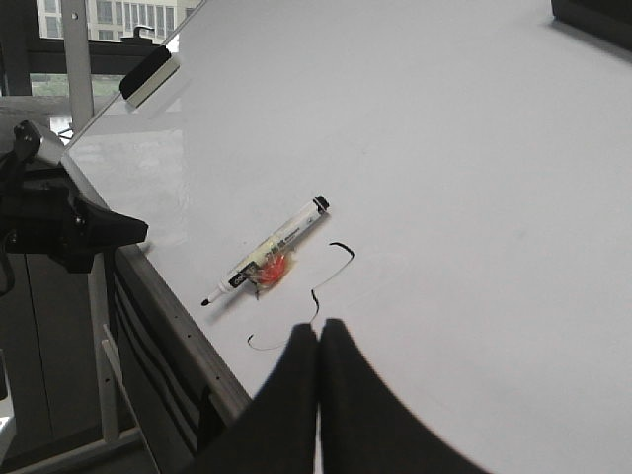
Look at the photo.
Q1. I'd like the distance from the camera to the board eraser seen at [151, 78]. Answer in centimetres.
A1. It's 80.0 cm away.

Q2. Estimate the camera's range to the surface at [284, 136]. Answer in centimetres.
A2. The depth is 53.5 cm.

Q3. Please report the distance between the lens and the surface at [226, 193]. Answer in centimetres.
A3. It's about 53.5 cm away.

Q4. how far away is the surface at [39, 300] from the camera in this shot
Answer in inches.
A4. The camera is 40.8 in from the surface at [39, 300].

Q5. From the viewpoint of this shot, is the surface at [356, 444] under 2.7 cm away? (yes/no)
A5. No.

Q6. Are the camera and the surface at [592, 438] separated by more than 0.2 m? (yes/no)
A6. Yes.

